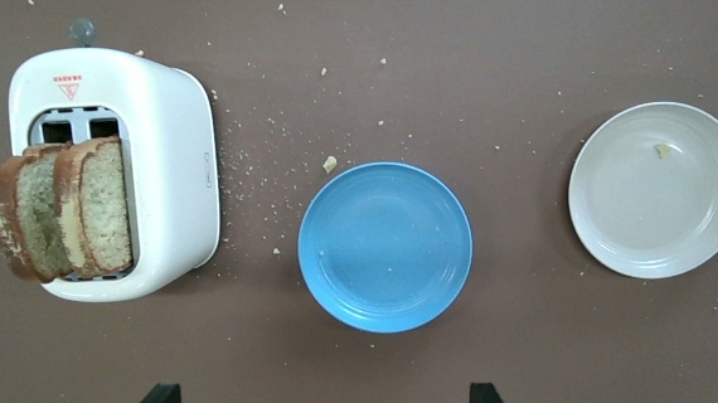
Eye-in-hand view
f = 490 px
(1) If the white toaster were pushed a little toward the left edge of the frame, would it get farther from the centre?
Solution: yes
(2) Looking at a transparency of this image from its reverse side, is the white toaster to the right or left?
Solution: right
